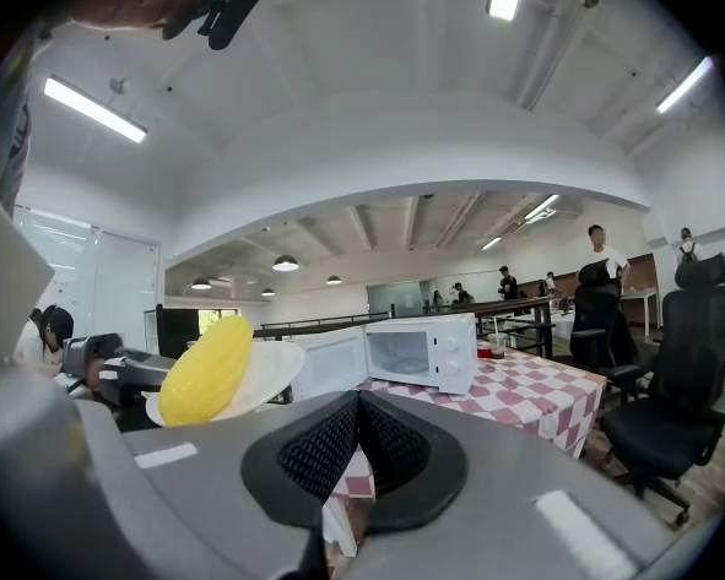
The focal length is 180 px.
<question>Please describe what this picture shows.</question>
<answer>A wide-angle view from a gripper shows a bright indoor workspace with a yellow object and a white plate on the left, an open microwave on a table with a checkered cloth, office chairs, and several people in the background.</answer>
<question>distance camera the spot at pixel <333, 228></question>
<answer>4.56 meters</answer>
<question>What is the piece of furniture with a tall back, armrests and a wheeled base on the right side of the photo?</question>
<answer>An office chair</answer>
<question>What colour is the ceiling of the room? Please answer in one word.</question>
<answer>White</answer>
<question>Which of the two, the spot at pixel <244, 193> or the spot at pixel <445, 281>, is further from the camera?</question>
<answer>The spot at pixel <445, 281></answer>
